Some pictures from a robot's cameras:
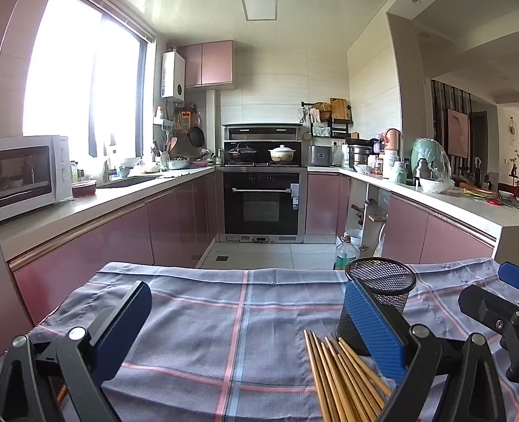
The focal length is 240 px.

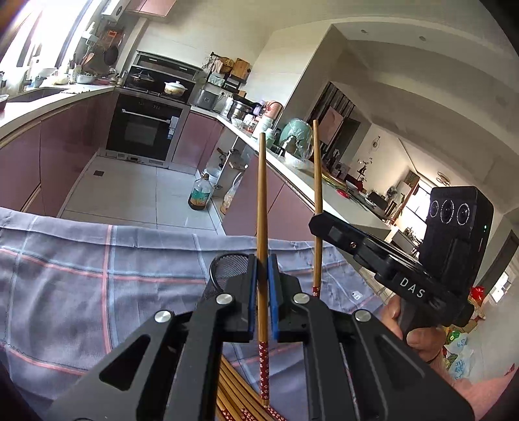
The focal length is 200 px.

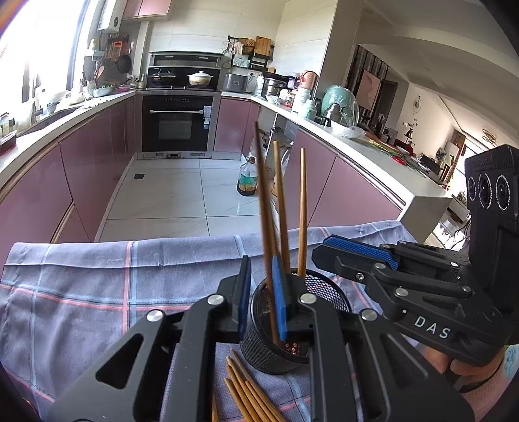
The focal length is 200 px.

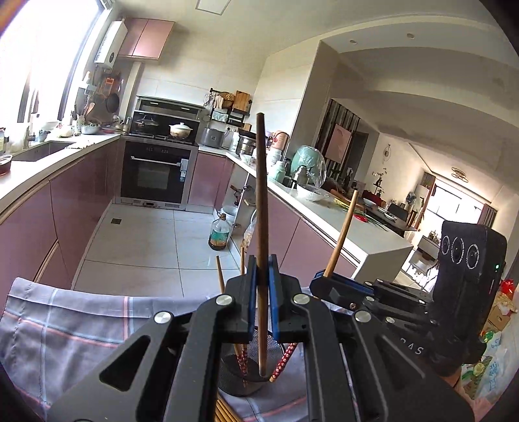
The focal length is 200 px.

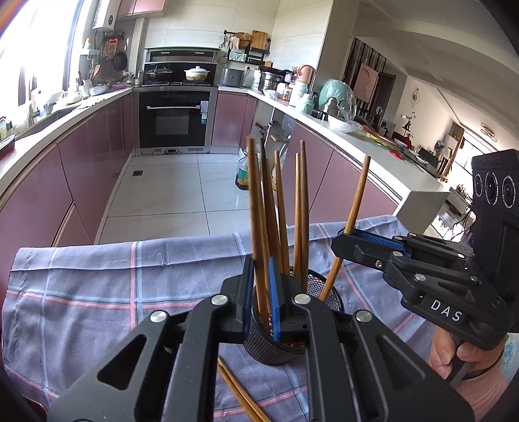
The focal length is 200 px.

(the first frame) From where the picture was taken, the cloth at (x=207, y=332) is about 0.28 meters away.
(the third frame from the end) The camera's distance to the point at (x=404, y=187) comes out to 0.52 meters.
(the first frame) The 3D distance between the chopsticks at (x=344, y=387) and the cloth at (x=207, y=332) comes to 0.18 meters.
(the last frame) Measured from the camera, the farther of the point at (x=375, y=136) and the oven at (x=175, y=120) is the oven at (x=175, y=120).
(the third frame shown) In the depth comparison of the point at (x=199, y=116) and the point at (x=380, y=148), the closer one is the point at (x=380, y=148).
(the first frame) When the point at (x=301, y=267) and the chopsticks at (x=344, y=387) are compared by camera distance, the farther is the point at (x=301, y=267).
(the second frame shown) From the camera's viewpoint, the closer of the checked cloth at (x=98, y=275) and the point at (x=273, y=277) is the point at (x=273, y=277).
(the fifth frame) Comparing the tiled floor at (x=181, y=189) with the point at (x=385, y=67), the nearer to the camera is the tiled floor at (x=181, y=189).
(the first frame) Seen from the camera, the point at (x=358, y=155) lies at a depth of 1.95 meters.
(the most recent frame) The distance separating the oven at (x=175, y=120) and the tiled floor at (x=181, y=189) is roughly 0.81 meters.
